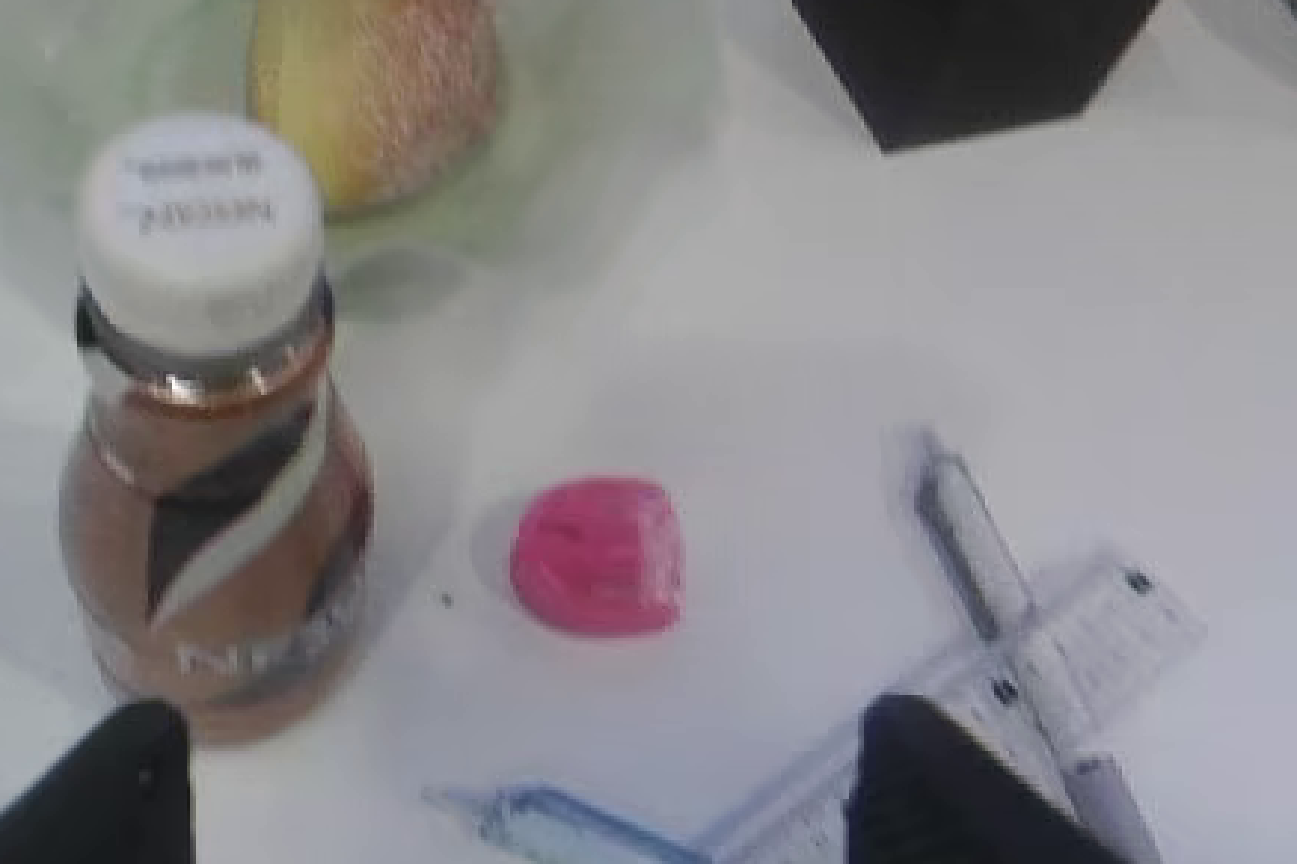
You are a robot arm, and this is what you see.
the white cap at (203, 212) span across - 1.2 in
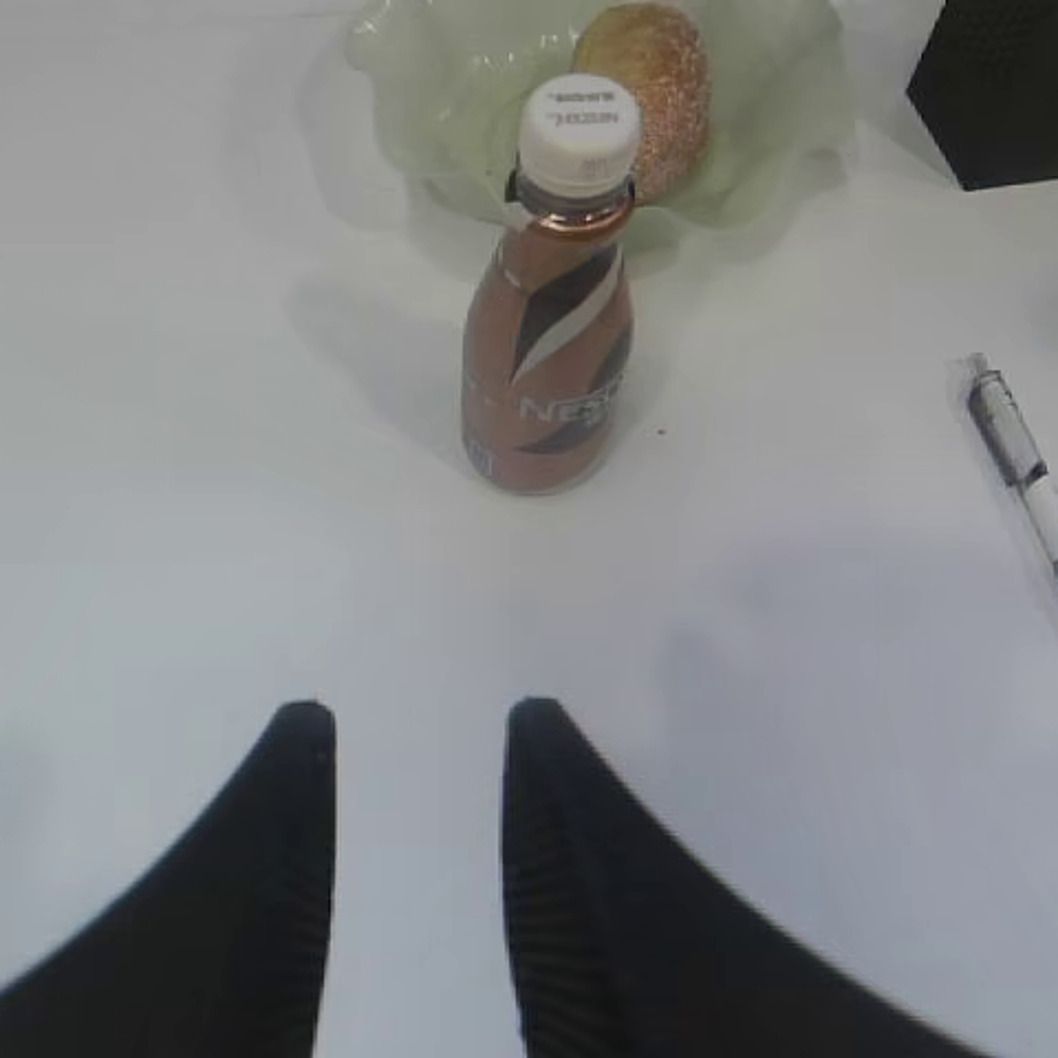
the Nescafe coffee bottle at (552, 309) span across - 1.8 in
